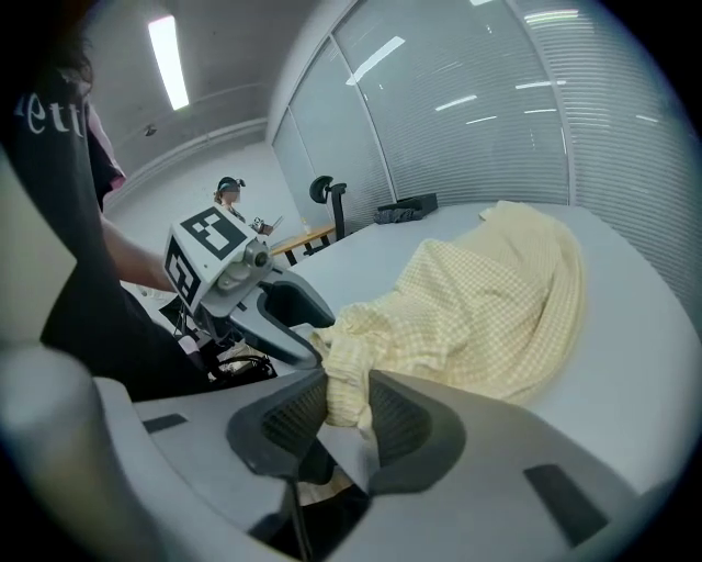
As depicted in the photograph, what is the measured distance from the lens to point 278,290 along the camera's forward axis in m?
0.195

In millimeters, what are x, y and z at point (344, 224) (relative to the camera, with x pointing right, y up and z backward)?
(-77, 700, -1843)

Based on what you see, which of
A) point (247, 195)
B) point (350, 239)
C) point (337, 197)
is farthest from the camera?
point (247, 195)

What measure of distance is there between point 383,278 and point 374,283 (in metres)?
0.022

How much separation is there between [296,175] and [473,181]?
89.32 inches

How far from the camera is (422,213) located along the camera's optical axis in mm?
664

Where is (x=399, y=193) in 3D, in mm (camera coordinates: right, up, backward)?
(350, 666, -1094)

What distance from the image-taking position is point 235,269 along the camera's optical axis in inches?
5.93

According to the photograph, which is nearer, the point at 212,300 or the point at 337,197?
the point at 212,300

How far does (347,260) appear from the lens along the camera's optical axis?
0.478 m

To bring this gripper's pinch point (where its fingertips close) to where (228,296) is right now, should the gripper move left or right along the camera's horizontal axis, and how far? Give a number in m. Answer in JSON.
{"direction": "left", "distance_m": 0.115}

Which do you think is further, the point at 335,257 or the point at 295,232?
the point at 295,232

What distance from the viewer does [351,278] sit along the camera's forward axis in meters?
0.362

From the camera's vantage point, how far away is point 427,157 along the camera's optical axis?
2.604 feet

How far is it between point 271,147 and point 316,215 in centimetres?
162.6

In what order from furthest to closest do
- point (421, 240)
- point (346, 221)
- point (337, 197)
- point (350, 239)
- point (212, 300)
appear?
point (346, 221)
point (337, 197)
point (350, 239)
point (421, 240)
point (212, 300)

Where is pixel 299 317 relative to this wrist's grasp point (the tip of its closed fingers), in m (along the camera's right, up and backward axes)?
(-0.062, 0.010, -0.106)

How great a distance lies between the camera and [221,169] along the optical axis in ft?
6.473

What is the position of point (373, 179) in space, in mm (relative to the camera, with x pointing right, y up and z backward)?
(175, 851, -1198)

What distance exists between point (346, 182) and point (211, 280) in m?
1.661

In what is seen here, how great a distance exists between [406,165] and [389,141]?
0.685 feet

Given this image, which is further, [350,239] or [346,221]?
[346,221]

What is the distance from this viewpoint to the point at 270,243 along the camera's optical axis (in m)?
2.587

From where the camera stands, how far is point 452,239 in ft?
1.202

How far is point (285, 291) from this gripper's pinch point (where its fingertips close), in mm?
130

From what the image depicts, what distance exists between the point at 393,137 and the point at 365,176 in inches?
16.07

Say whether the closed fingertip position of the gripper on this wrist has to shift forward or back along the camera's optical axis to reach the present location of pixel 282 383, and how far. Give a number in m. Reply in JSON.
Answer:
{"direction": "back", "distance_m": 0.025}
